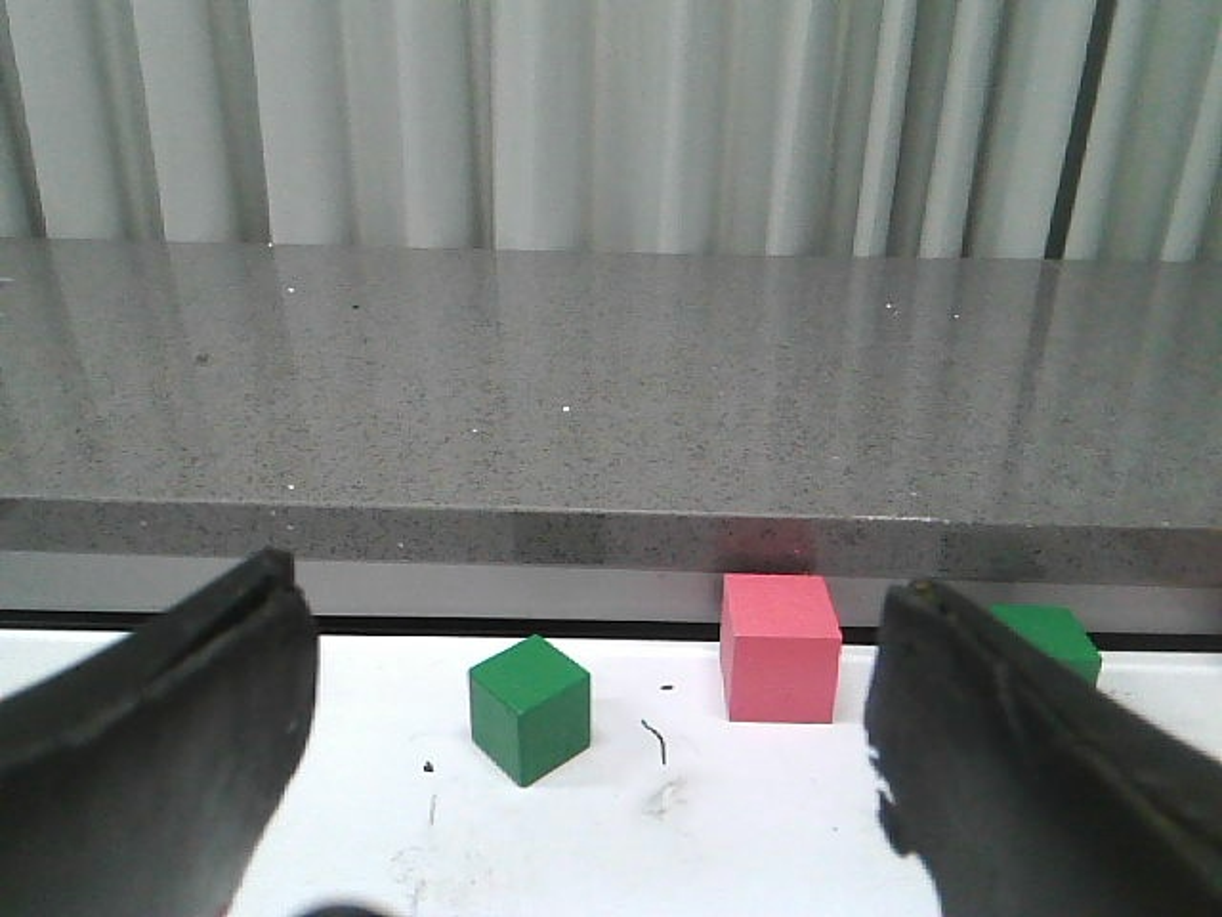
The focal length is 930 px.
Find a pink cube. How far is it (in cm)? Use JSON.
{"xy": [778, 619], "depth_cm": 52.6}
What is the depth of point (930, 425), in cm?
68.3
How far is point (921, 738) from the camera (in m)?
0.098
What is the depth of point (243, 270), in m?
1.051
